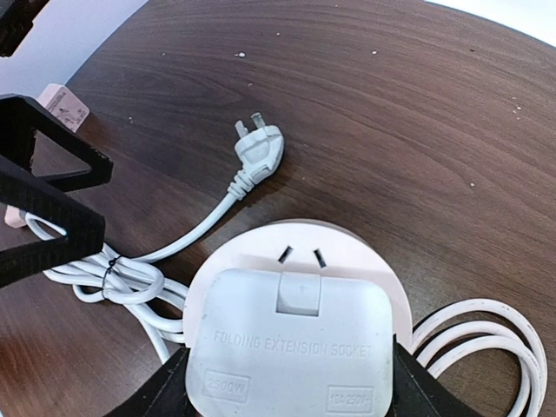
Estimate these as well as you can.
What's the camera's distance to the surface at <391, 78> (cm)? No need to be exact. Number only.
23
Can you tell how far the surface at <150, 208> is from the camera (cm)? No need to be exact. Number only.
23
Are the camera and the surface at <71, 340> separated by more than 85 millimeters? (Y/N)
Y
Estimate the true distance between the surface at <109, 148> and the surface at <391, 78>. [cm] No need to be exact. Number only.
29
